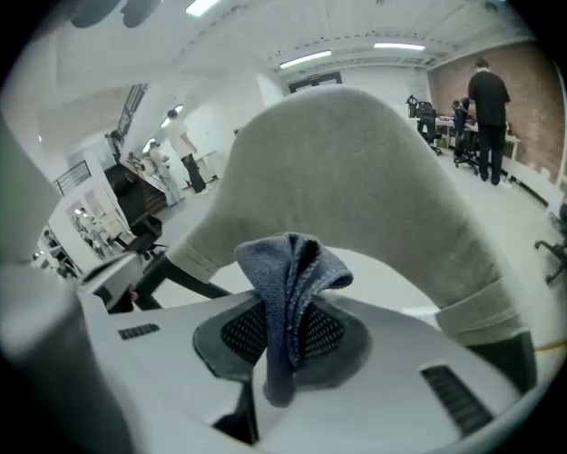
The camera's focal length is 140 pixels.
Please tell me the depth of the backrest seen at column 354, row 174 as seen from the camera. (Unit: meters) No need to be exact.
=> around 0.16 m
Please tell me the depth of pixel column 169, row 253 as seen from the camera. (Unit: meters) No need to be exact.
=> around 0.22 m
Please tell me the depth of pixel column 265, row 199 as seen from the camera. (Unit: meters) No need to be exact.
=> around 0.25 m
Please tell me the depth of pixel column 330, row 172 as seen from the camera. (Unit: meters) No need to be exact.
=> around 0.18 m
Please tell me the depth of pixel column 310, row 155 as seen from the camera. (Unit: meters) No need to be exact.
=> around 0.18 m
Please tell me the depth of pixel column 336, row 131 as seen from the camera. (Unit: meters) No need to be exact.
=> around 0.15 m
